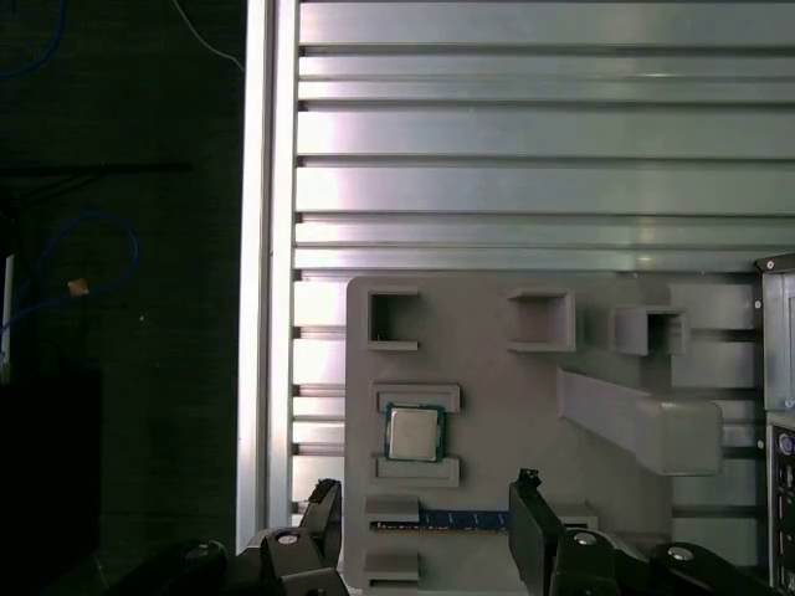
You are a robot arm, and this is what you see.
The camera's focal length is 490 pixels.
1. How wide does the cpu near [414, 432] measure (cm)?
about 3.7 centimeters
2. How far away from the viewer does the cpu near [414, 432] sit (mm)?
about 315 millimeters
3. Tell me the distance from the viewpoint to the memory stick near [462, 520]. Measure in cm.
about 31.2 centimeters
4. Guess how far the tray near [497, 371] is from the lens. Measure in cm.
about 33.0 centimeters
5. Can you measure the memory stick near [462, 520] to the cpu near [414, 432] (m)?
about 0.064 meters
